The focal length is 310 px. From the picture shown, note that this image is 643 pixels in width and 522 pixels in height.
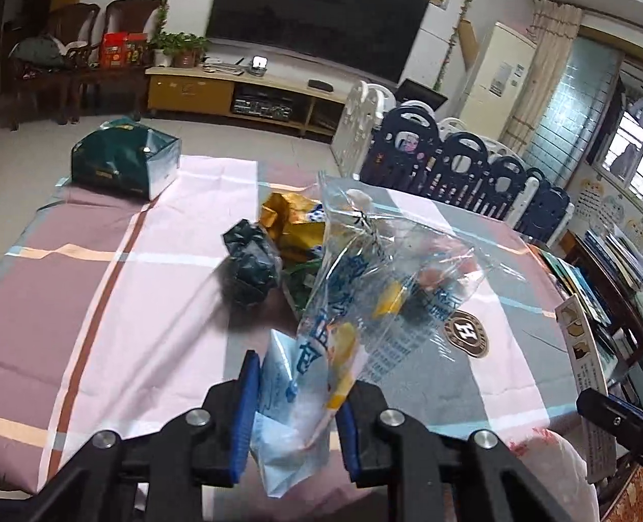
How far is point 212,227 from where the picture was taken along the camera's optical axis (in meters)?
0.366

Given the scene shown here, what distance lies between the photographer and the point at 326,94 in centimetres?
206.1

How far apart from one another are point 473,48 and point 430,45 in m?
0.474

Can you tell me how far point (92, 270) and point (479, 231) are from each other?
72.7 cm

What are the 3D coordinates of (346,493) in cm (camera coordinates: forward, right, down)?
(18.3, 2.3, 16.8)

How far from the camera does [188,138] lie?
175.1cm

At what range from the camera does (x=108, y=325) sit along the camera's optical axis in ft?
0.726

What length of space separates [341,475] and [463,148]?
1.746m

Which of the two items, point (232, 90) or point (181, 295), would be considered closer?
point (181, 295)

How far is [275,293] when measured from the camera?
0.316 meters

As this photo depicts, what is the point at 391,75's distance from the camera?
233.6 centimetres

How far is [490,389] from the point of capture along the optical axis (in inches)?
11.94

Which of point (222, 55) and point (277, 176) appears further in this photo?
point (222, 55)

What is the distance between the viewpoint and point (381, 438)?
7.0 centimetres

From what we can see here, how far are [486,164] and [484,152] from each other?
0.082 metres

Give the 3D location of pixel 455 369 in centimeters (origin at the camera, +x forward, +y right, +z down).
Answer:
(31.2, 15.2, 11.8)

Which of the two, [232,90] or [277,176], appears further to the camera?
[232,90]

